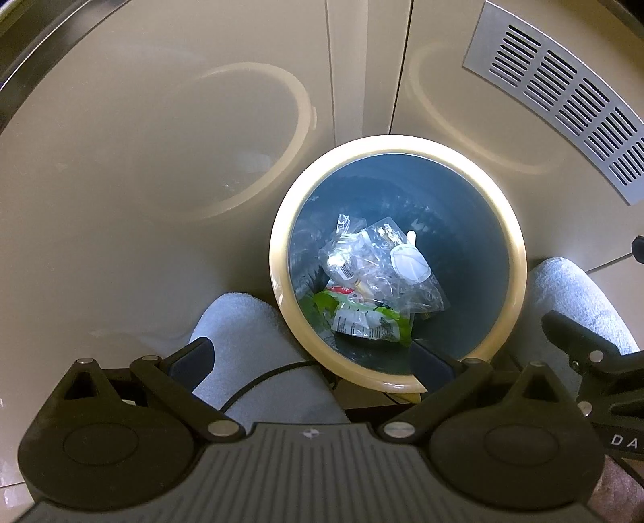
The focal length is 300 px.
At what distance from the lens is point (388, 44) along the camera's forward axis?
0.244m

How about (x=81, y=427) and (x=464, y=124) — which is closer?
(x=81, y=427)

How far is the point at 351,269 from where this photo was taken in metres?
0.464

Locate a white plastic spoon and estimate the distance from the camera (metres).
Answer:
(408, 257), 0.457 metres

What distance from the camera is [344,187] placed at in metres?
0.376

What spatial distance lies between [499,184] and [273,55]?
0.310m

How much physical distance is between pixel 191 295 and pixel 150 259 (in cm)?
9.0

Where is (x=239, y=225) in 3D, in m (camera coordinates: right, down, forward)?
(-0.073, -0.042, 0.288)

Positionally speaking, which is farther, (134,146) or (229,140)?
(229,140)

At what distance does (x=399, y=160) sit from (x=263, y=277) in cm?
23.7

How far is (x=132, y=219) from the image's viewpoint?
15.8 centimetres

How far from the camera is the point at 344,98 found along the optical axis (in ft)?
1.004

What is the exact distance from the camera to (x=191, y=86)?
135 millimetres

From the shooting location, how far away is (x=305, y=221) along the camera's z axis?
354 mm

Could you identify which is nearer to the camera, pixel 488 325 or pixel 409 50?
pixel 409 50

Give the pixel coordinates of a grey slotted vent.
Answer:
(564, 95)

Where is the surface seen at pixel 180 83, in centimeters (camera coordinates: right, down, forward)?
(-7.1, -9.9, 12.7)

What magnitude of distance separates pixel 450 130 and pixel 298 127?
18.6 cm

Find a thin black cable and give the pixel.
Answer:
(256, 382)

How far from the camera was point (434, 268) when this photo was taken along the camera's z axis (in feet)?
1.530
